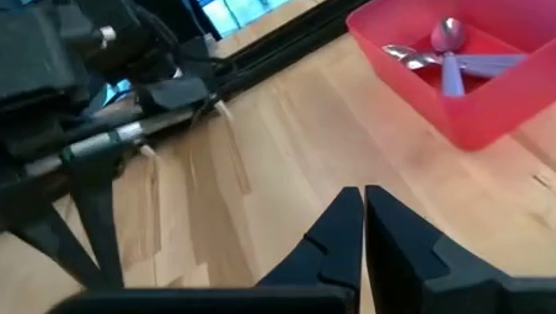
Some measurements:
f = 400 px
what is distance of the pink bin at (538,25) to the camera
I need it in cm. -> 30.0 cm
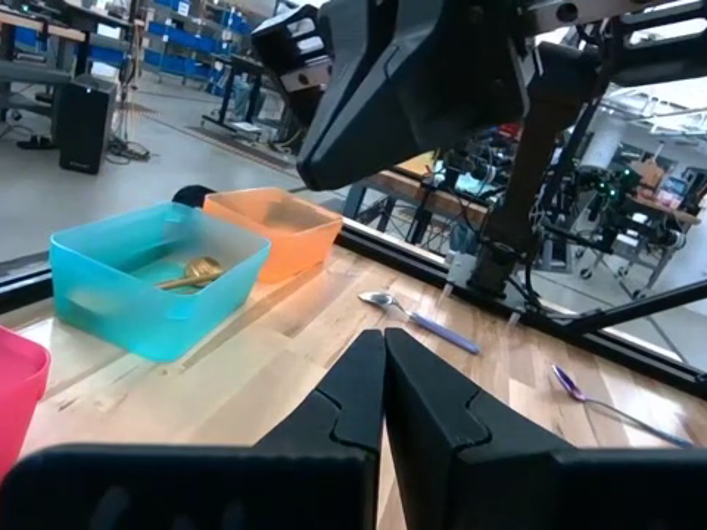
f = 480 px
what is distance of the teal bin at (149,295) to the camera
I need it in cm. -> 34.2 cm
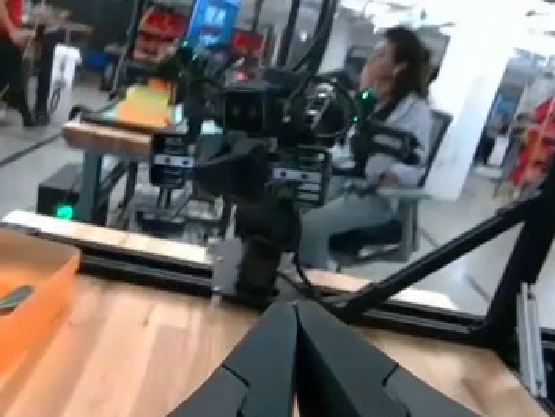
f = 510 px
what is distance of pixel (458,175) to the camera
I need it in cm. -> 532.0 cm
